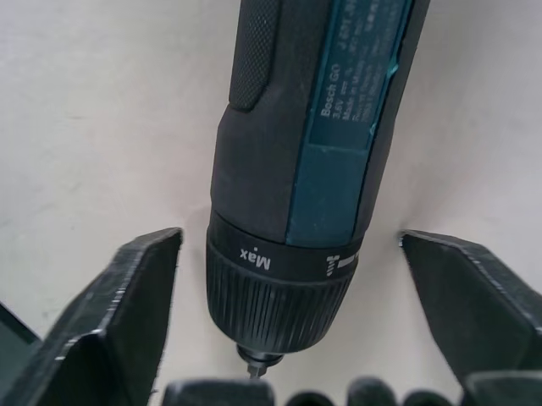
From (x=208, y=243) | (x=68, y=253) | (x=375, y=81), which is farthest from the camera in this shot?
(x=68, y=253)

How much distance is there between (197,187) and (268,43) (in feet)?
0.162

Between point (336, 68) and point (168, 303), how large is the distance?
0.073 m

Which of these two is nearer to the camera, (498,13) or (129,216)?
(498,13)

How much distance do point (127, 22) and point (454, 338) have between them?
4.37 inches

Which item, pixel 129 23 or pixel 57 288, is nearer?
pixel 129 23

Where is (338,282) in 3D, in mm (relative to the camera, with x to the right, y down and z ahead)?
(16, 21, 82)

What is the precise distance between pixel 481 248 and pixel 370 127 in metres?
0.040

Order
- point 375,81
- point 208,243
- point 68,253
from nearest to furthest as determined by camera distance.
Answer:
point 375,81
point 208,243
point 68,253

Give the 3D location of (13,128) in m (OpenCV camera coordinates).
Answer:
(-0.077, -0.021, 0.097)

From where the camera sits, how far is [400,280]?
0.344 feet

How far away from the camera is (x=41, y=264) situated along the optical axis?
0.115m

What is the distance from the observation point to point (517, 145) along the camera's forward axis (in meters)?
0.088

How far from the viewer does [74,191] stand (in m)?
0.103

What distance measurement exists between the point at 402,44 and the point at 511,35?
3.5cm

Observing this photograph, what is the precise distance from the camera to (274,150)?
6.8cm

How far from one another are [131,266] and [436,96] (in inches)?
3.30

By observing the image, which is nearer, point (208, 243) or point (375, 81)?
point (375, 81)

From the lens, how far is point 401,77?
66 mm

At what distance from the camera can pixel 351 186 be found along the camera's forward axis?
7.1 centimetres

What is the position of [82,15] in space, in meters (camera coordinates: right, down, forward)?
(-0.048, -0.046, 0.083)

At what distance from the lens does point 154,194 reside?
0.331 ft

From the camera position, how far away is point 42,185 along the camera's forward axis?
103 millimetres
